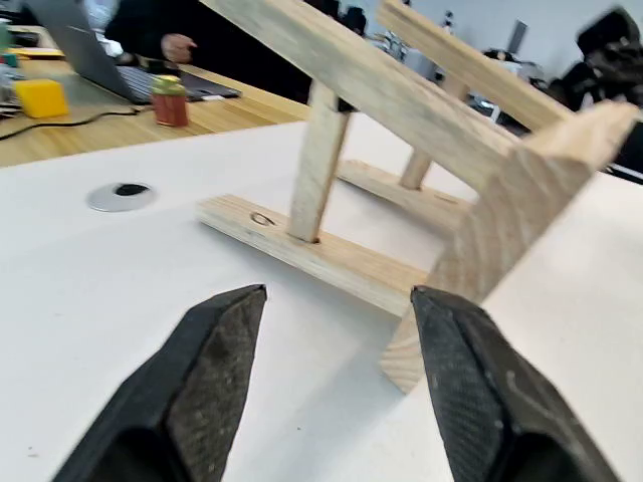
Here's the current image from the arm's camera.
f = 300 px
How far apart are the spot at <317, 75> and the spot at <443, 276> in real space, point to point? -> 10.6 centimetres
Depth ordering question: the spot at <329, 419> in front of the spot at <443, 276> relative to the camera? -> no
Checking: how far is the spot at <456, 363> from my camera right now? -> 6.7 centimetres
The spot at <306, 442> vs the spot at <417, 142>: is the first one farther from the camera? -> yes
Say the depth of the spot at <8, 383>. -> 15.5 centimetres
Give an estimate of the distance between the spot at <456, 363> and the spot at <306, 442>. -> 11.2 centimetres
What's the z-distance of the spot at <317, 75> from the camera? -> 14.0 centimetres
Work out how far the spot at <8, 383> is from the spot at <329, 419>. -> 16.8 centimetres
